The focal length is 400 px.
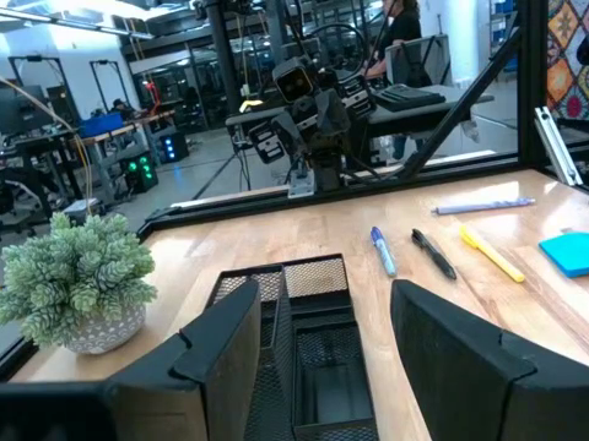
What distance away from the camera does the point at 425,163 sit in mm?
722

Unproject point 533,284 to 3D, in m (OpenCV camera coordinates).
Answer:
(0.237, 0.064, 0.396)

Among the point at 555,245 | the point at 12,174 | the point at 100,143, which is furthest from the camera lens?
the point at 100,143

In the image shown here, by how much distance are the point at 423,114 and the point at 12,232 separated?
4.48 m

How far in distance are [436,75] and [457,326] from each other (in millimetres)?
3182

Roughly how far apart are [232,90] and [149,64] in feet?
14.46

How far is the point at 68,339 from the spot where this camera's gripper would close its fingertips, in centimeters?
35.8

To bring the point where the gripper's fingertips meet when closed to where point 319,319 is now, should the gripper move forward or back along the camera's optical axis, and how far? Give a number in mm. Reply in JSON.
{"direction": "forward", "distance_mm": 293}

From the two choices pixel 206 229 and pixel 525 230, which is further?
pixel 206 229

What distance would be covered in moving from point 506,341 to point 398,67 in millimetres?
3114

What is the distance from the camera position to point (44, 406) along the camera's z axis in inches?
1.36

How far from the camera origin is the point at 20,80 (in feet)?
15.05

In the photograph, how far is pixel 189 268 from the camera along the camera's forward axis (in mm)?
586

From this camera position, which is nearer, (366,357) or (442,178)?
(366,357)

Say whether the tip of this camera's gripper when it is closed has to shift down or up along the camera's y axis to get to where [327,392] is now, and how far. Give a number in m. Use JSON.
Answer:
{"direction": "down", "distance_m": 0.118}

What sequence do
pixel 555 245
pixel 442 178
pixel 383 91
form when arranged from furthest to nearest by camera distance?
1. pixel 383 91
2. pixel 442 178
3. pixel 555 245

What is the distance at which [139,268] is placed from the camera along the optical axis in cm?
41.4

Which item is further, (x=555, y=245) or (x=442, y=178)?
(x=442, y=178)

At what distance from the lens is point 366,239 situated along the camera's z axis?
1.867 feet

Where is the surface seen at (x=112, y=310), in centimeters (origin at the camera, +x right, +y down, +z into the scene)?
(-17.7, 8.7, 37.8)

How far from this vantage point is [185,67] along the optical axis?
5.12 m

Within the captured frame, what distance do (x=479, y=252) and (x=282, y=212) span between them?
367 mm

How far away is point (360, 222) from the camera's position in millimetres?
631

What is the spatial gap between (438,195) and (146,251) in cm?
47.6

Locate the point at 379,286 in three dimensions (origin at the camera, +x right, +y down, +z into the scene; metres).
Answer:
(0.095, 0.074, 0.447)

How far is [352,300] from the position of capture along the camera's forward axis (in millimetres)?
431

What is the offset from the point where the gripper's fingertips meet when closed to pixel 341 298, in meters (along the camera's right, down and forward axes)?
(0.043, 0.064, 0.320)
